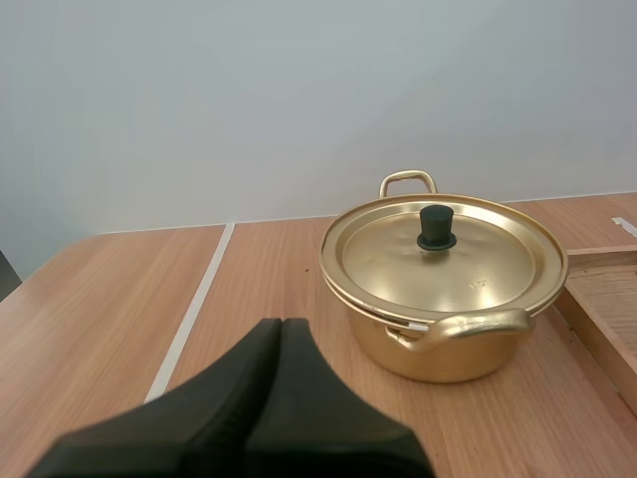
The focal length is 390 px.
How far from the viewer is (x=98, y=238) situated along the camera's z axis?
509 mm

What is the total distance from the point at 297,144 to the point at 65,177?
295mm

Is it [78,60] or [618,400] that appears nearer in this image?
[618,400]

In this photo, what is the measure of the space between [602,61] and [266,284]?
41.8cm

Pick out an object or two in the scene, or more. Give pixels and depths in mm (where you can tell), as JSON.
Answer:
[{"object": "black knob", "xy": [435, 227], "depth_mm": 265}, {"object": "gold pot", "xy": [439, 353]}]

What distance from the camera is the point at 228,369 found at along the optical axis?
0.274ft

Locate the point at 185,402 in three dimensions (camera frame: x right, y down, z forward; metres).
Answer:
(-0.024, 0.029, 0.067)

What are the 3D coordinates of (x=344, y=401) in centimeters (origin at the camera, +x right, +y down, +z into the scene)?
(0.3, 2.9, 6.8)

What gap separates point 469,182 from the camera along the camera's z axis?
18.62 inches

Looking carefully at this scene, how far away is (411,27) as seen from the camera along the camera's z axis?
1.273 ft

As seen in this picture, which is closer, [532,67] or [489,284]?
[489,284]

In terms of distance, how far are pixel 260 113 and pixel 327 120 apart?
0.077 meters

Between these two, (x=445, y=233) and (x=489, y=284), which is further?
(x=445, y=233)

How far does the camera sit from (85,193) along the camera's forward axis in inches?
19.29

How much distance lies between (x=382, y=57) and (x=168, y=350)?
35.0 centimetres

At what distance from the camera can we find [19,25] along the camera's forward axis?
1.287 ft

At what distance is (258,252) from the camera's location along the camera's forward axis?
0.439 metres

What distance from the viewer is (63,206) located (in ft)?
1.640
